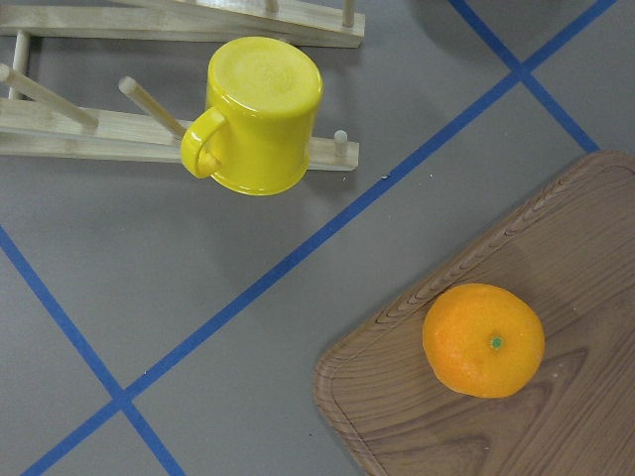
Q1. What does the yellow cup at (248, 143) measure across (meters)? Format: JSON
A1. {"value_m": 0.063}

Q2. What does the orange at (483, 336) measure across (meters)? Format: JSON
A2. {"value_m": 0.073}

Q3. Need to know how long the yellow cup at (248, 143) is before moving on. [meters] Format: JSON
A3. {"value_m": 0.094}

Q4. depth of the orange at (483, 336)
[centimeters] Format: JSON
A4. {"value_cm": 27.8}

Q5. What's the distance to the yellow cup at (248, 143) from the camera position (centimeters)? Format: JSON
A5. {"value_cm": 26.2}

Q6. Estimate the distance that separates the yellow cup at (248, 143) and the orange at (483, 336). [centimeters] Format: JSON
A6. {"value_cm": 18.1}

